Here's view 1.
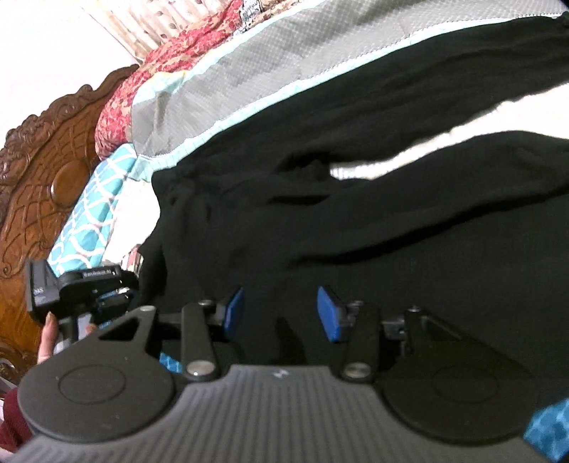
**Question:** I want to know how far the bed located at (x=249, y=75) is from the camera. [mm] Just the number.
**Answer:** 564

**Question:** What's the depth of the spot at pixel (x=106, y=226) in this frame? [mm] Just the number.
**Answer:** 666

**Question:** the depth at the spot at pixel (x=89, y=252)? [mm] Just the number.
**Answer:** 618

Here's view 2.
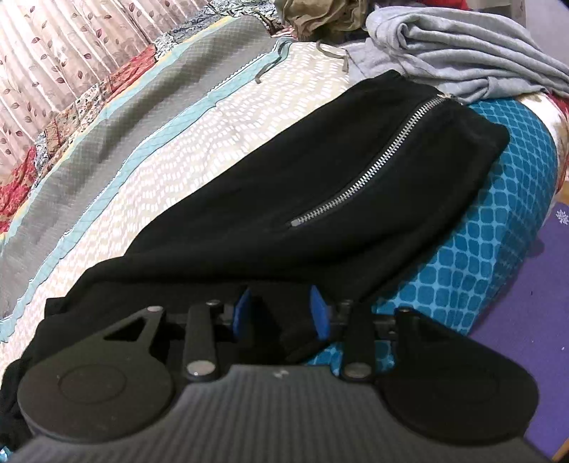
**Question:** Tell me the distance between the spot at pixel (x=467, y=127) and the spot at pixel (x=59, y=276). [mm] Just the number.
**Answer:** 636

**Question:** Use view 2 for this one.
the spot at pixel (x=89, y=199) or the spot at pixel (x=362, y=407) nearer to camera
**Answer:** spot at pixel (x=362, y=407)

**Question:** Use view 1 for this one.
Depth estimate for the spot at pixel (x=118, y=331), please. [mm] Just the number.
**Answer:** 72

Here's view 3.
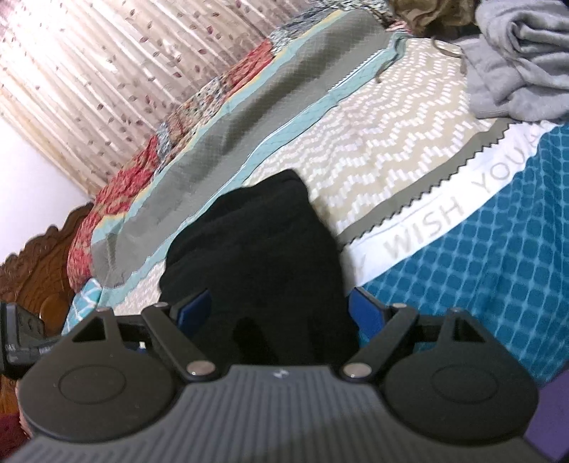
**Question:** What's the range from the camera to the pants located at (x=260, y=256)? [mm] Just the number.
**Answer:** 197

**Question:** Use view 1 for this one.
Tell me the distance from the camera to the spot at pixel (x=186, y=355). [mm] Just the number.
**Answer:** 61

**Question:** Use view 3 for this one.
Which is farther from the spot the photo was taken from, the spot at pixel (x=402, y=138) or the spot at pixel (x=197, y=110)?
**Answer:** spot at pixel (x=197, y=110)

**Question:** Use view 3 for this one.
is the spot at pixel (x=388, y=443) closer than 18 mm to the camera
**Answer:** no

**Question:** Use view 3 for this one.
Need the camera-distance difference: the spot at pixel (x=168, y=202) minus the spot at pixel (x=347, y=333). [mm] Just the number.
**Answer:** 656

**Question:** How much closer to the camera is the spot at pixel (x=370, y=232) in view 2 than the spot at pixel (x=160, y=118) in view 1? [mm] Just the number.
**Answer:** 579

